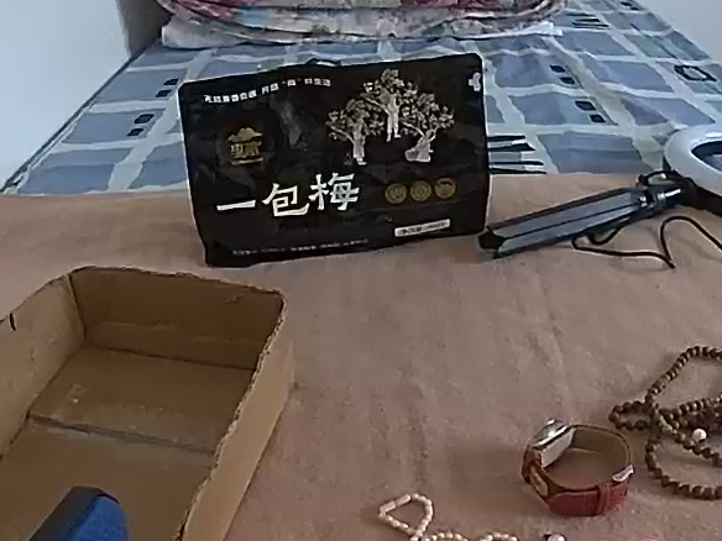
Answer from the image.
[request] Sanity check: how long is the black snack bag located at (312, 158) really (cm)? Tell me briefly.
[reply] It measures roughly 23.3 cm.
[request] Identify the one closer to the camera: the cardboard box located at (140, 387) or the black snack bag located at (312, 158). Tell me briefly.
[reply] The cardboard box is closest.
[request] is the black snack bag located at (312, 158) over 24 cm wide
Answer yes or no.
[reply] No
